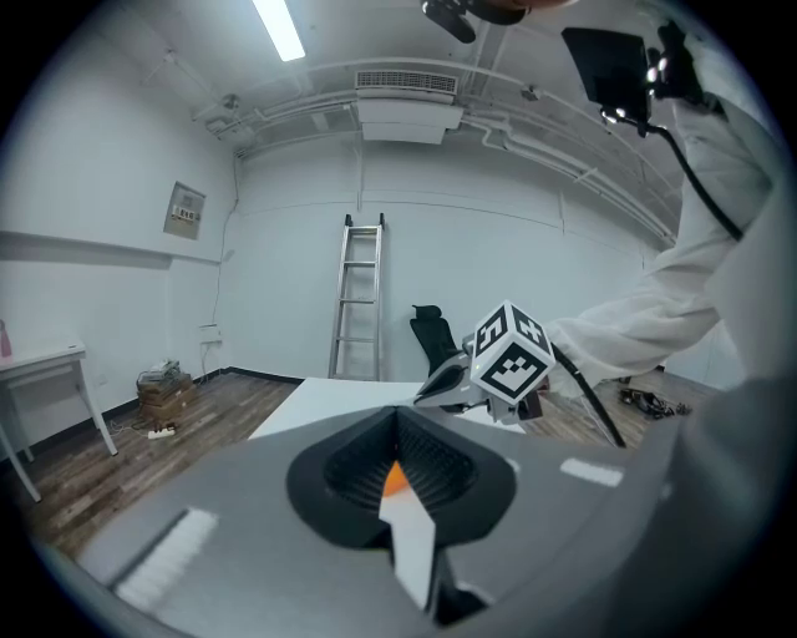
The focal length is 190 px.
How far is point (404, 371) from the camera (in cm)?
187.2
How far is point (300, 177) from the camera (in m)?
1.644
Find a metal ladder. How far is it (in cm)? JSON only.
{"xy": [359, 300], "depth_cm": 162.5}
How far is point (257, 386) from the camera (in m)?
1.715
